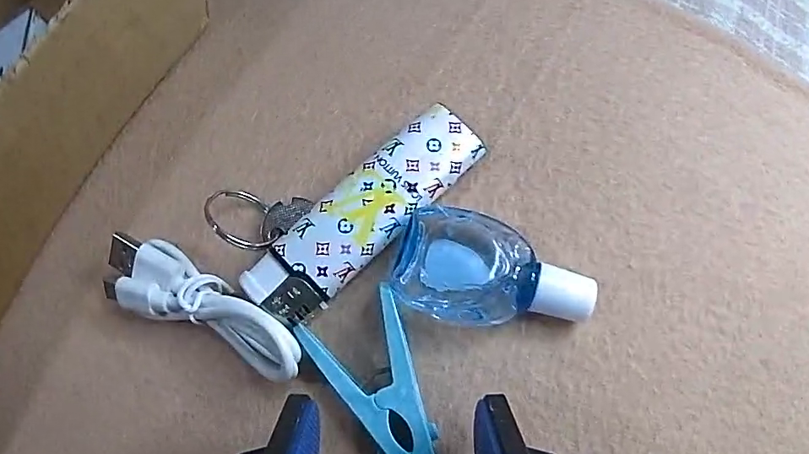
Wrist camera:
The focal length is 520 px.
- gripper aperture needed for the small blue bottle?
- 0.028 meters
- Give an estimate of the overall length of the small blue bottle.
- 0.056 meters
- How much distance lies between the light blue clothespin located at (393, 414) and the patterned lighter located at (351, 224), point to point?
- 0.054 meters
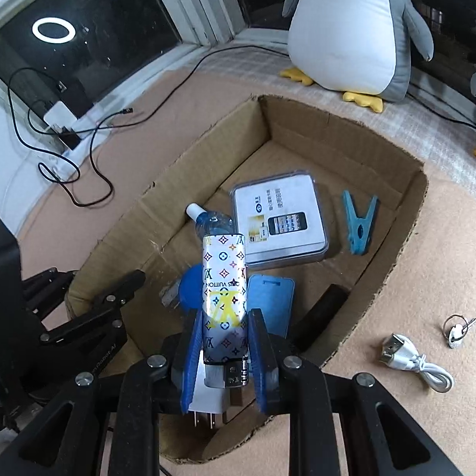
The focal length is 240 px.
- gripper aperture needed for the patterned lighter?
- 0.021 meters
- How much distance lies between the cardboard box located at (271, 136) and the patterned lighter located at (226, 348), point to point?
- 0.215 meters
